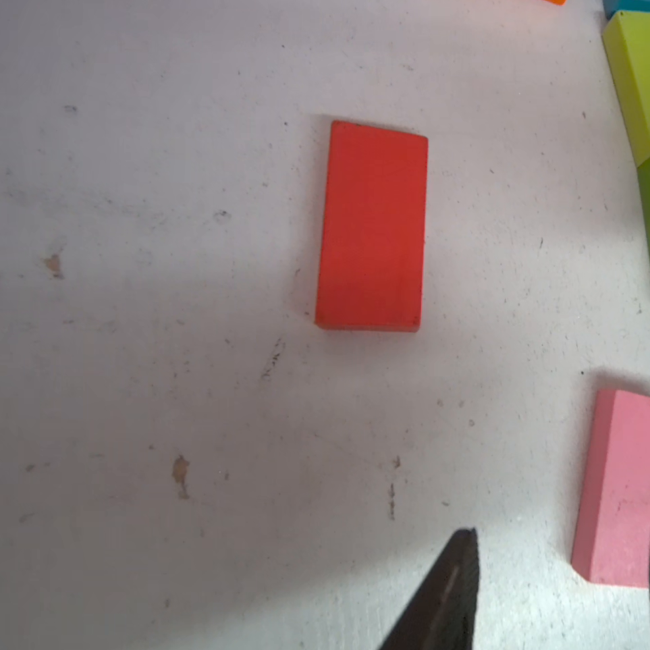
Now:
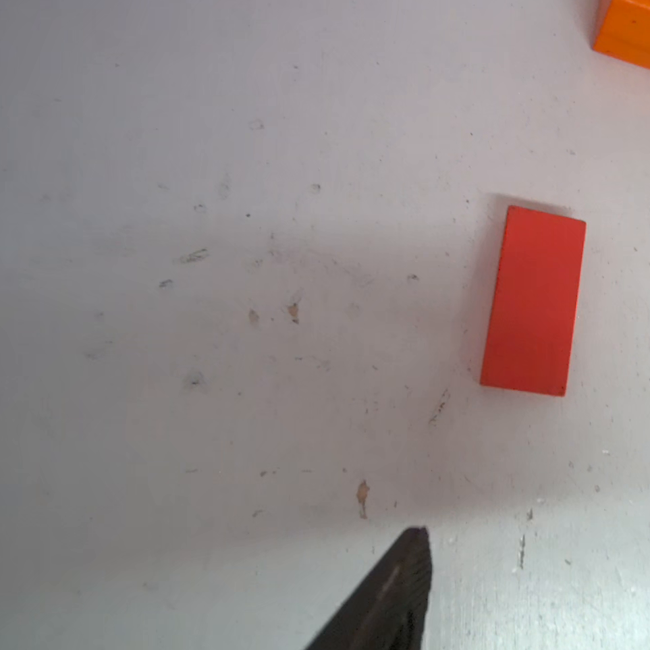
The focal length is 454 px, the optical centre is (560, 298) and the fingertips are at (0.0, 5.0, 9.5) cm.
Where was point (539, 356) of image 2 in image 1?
[386, 289]
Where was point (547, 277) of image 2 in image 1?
[387, 202]
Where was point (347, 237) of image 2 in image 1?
[124, 169]
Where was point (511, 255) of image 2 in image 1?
[340, 178]
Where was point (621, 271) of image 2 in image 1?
[478, 195]
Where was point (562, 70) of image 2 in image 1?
out of view
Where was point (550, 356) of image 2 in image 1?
[399, 288]
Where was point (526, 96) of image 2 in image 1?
[348, 5]
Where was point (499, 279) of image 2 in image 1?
[328, 207]
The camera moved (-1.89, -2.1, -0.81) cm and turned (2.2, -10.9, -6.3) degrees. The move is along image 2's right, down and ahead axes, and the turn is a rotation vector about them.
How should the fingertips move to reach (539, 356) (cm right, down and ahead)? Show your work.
Match in image 1: (386, 289)
Lens distortion: small
With the camera's turn undone = (386, 289) rotated by (-2.2, 10.9, 6.3) degrees = (480, 293)
Shift in y = 293 - 356 = -63 px
Pixels from centre = 293 - 298 = -5 px
Depth = (focal length × move down - pixels from centre × move ahead) / shift = (454 × (-2.1) - (-5) × (-0.81)) / (-63) = (-953.4 - 4.05) / (-63) = -957.45 / (-63) = 15.2 cm
Right of the camera = (x - centre x) × depth / focal length = (539 - 560) × 15.2 / 454 = -0.7 cm
Down from the camera = (y - centre y) × depth / focal length = (356 - 298) × 15.2 / 454 = 1.9 cm
Offset = (right, down, depth) - fingertips = (-0.7, 1.9, 15.2) - (0.0, 5.0, 9.5) = (-0.7, -3.1, 5.7) cm
Would closing now pinch that exact spot? no
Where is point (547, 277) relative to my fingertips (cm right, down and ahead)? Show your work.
Match in image 1: (387, 202)
Lens distortion: small
With the camera's turn undone = (387, 202) rotated by (-2.2, 10.9, 6.3) degrees = (491, 212)
Shift in y = 212 - 277 = -65 px
Pixels from centre = 212 - 298 = -86 px
Depth = (focal length × move down - pixels from centre × move ahead) / shift = (454 × (-2.1) - (-86) × (-0.81)) / (-65) = (-953.4 - 69.66) / (-65) = -1023.06 / (-65) = 15.7 cm
Right of the camera = (x - centre x) × depth / focal length = (547 - 560) × 15.7 / 454 = -0.4 cm
Down from the camera = (y - centre y) × depth / focal length = (277 - 298) × 15.7 / 454 = -0.7 cm
Offset = (right, down, depth) - fingertips = (-0.4, -0.7, 15.7) - (0.0, 5.0, 9.5) = (-0.4, -5.7, 6.2) cm
Would closing now pinch that exact spot? no
